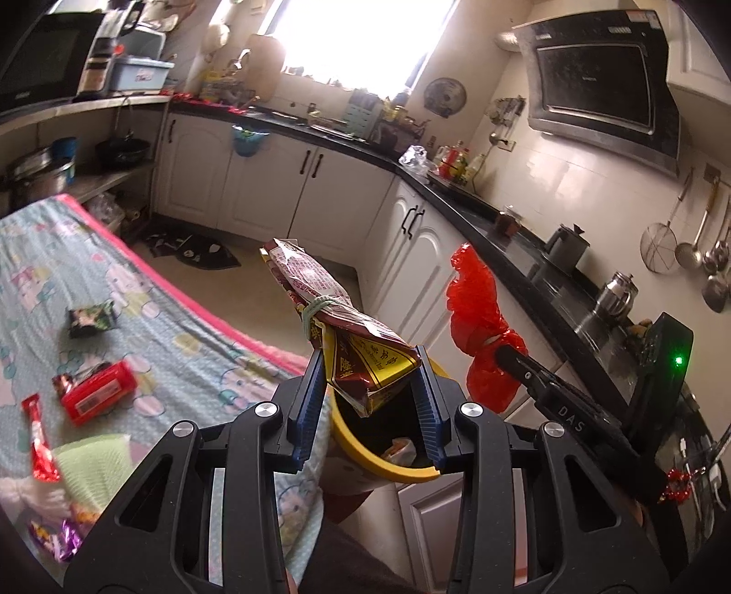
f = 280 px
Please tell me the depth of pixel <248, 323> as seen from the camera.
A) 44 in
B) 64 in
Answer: A) 44 in
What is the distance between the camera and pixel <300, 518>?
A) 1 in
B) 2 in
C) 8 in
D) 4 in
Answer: C) 8 in
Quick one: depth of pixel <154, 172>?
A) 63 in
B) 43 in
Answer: B) 43 in
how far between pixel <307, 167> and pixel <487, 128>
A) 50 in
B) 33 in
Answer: A) 50 in
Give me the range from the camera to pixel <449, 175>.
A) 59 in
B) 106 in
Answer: A) 59 in
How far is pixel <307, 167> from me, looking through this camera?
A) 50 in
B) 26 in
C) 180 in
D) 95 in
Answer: A) 50 in
